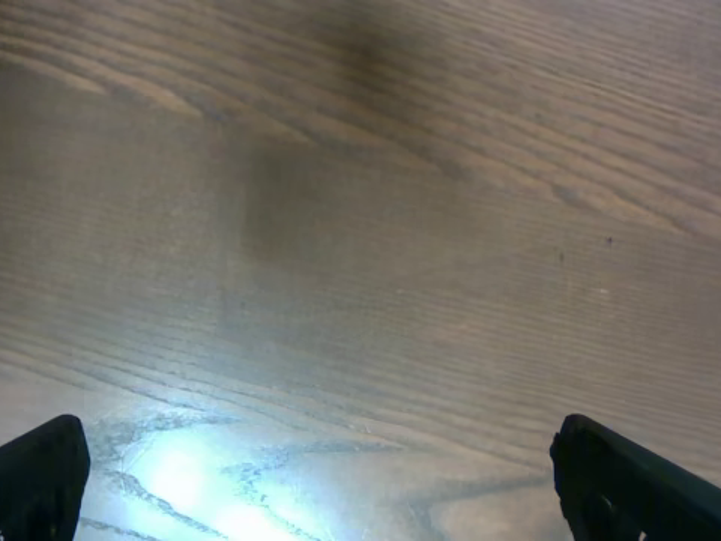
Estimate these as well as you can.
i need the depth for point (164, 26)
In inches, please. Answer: 12
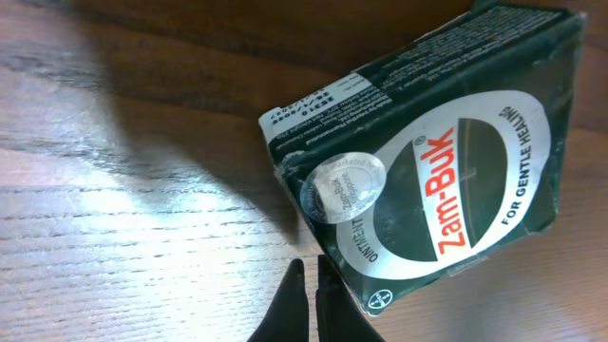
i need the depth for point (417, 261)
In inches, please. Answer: 3
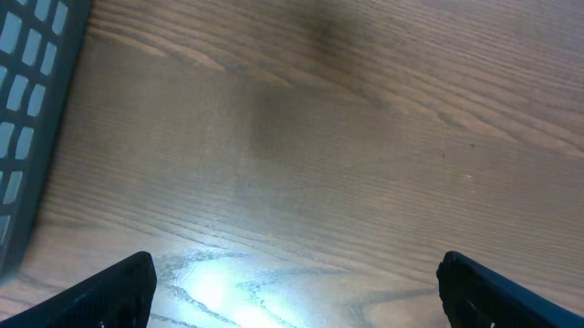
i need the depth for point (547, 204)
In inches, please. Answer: 14
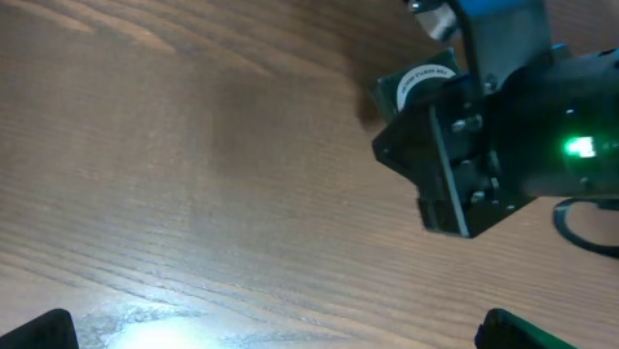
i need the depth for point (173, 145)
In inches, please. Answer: 12
